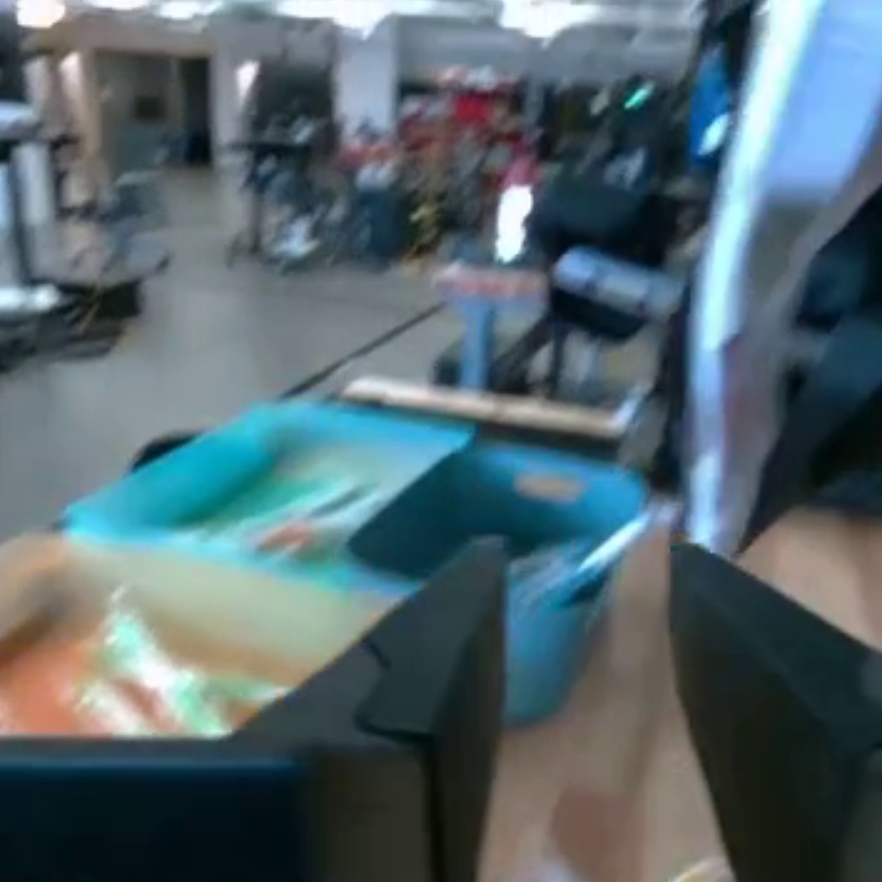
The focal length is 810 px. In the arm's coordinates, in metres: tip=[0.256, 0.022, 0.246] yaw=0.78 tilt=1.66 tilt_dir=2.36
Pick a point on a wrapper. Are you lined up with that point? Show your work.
Wrapper: at (786, 220)
Where the gripper would land if lowered straight down: below the picture
Offset right in the picture ≈ 0.025 m
Offset up in the picture ≈ 0.022 m
Picture right, in the arm's axes = (cos(yaw), sin(yaw)) = (cos(0.78), sin(0.78)) = (0.711, 0.703)
Picture up, in the arm's axes = (-sin(yaw), cos(yaw)) = (-0.703, 0.711)
Move = offset right × picture right + offset up × picture up = 0.025 × (0.711, 0.703) + 0.022 × (-0.703, 0.711) = (0.002, 0.033) m
Target = tip + move = (0.256, 0.022) + (0.002, 0.033) = (0.258, 0.055) m
Distance to move = √(0.002² + 0.033²) = 0.033 m
Lined up (within 0.02 m)? 0.033 ≥ 0.02, so no
